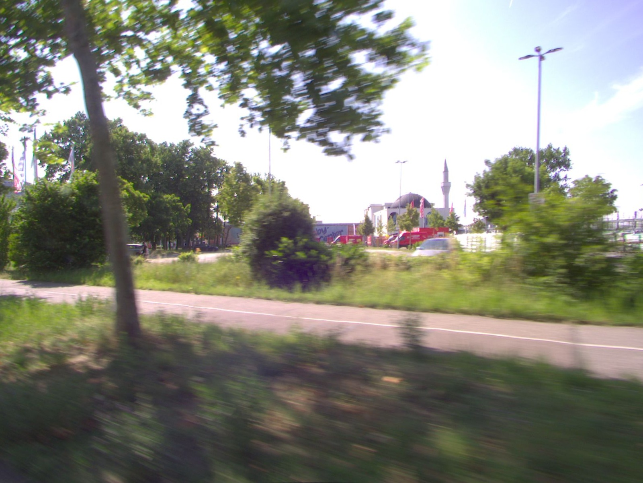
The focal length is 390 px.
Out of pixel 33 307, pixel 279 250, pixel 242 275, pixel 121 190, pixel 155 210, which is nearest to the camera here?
pixel 121 190

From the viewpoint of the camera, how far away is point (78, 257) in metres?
19.4

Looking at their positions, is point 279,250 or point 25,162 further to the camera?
point 25,162

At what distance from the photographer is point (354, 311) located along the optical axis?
9.22 meters

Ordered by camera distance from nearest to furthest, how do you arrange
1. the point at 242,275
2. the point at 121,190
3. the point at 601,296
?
the point at 121,190 → the point at 601,296 → the point at 242,275

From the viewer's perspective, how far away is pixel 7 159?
15180 millimetres

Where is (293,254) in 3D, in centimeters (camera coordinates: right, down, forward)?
(-87, 38, 1237)

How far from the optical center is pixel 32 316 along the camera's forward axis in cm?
704

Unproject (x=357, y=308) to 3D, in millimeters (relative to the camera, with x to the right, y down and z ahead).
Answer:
(854, 1559, 9593)

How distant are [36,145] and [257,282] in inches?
283

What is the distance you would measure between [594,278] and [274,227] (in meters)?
8.73

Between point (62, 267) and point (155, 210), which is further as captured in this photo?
point (155, 210)

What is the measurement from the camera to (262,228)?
13.5 meters

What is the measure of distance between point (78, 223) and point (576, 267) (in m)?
20.5

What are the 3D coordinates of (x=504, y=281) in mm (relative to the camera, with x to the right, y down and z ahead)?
(4300, 906, 9427)

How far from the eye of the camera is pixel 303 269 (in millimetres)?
12081

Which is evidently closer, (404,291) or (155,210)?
(404,291)

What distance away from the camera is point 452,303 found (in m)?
8.89

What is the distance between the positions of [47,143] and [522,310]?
32.4 ft

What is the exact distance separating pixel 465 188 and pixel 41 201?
27.3 meters

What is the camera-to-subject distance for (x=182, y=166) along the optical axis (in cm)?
7835

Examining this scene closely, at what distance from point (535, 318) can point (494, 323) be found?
91 centimetres

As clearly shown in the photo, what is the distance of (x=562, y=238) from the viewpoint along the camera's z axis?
9.16m
